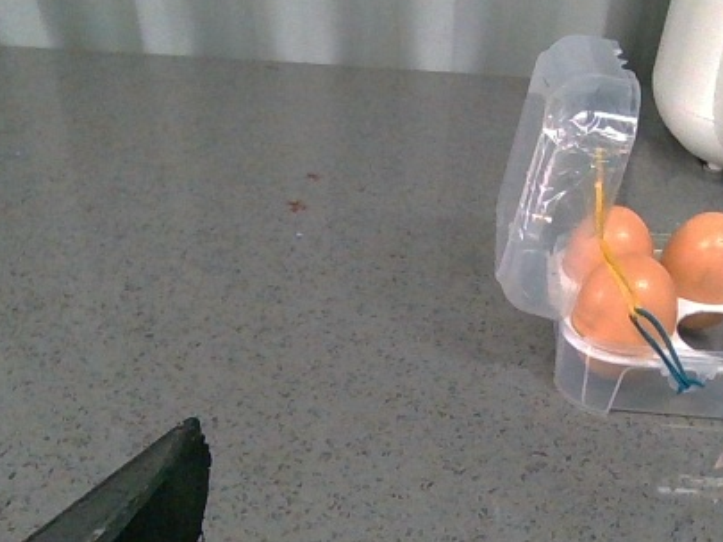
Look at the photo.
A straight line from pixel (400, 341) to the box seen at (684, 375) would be 13.0cm long.
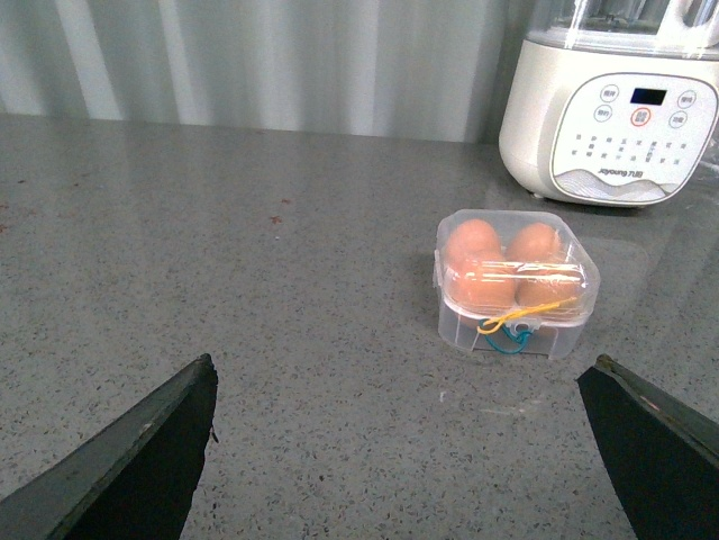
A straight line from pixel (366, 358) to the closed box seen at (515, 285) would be 10.6cm long.
